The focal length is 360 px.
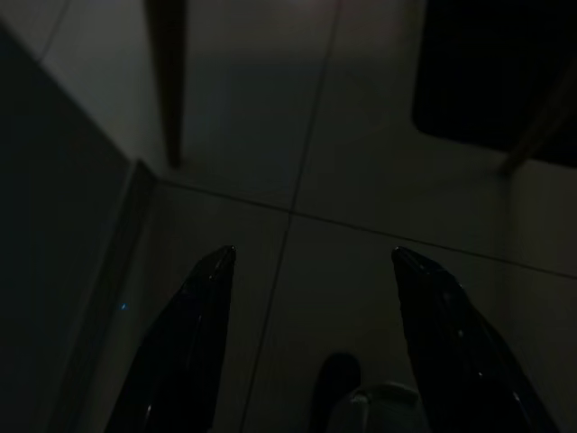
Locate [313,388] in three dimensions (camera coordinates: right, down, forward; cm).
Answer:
(3.9, 30.0, 63.6)

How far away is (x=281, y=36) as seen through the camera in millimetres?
838

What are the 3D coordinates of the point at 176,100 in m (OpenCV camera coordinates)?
(-0.176, -0.179, 0.552)

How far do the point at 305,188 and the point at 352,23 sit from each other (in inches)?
17.22

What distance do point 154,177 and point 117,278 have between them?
0.203 m

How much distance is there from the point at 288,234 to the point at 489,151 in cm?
49.1

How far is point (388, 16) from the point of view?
868mm

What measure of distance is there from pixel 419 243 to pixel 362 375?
0.912ft

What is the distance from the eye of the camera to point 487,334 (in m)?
0.073

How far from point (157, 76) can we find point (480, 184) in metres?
0.673

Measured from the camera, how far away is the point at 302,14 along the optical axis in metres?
0.855

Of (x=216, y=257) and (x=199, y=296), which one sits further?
(x=216, y=257)

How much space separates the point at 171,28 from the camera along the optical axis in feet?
1.399

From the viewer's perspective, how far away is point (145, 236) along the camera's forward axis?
2.263ft

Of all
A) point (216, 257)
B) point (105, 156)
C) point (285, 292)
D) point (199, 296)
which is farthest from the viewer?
point (285, 292)

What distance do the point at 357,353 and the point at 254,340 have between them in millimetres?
187

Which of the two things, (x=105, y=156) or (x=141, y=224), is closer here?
(x=105, y=156)

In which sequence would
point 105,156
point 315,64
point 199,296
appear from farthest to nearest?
point 315,64, point 105,156, point 199,296

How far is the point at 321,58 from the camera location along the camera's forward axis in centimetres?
83.0

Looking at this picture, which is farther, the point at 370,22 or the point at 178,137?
the point at 370,22

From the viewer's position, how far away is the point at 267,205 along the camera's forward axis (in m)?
0.721

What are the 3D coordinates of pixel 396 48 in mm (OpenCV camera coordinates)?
(247, -399, 849)

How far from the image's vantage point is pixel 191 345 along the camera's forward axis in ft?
0.228
